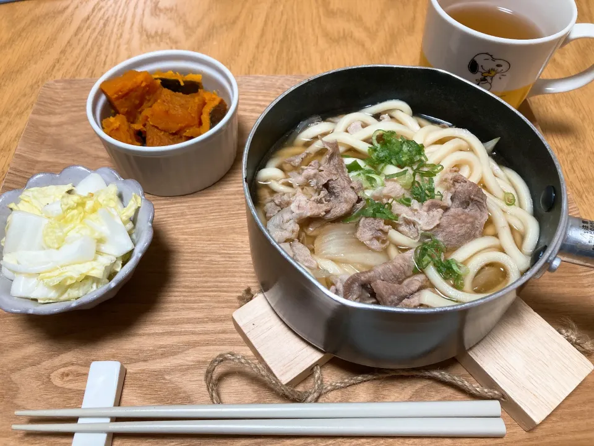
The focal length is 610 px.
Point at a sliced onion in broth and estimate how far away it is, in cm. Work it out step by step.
Location: (346, 246)
Edges: (317, 235), (386, 261)
Size in pixels = √((386 - 317)² + (261 - 235)²) = 74 px
Physical size ≈ 3.6 cm
Depth = focal length · physical size / size in pixels = 610 · 3.6 / 74 = 29.7 cm
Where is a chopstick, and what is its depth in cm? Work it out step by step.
Location: (298, 428)
Edges: (16, 425), (502, 428)
Size in pixels = √((502 - 16)² + (428 - 425)²) = 486 px
Physical size ≈ 21.8 cm
Depth = focal length · physical size / size in pixels = 610 · 21.8 / 486 = 27.4 cm
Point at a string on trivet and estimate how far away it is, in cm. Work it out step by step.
Location: (333, 386)
Edges: (204, 376), (503, 396)
Size in pixels = √((503 - 204)² + (396 - 376)²) = 300 px
Physical size ≈ 14.2 cm
Depth = focal length · physical size / size in pixels = 610 · 14.2 / 300 = 28.9 cm
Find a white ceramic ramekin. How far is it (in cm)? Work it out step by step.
Location: (180, 156)
Edges: (166, 51), (179, 194)
Size in pixels = √((179 - 166)² + (194 - 51)²) = 144 px
Physical size ≈ 8.4 cm
Depth = focal length · physical size / size in pixels = 610 · 8.4 / 144 = 35.6 cm
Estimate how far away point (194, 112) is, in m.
0.357
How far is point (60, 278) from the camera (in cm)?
29.1
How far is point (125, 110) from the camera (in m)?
0.360
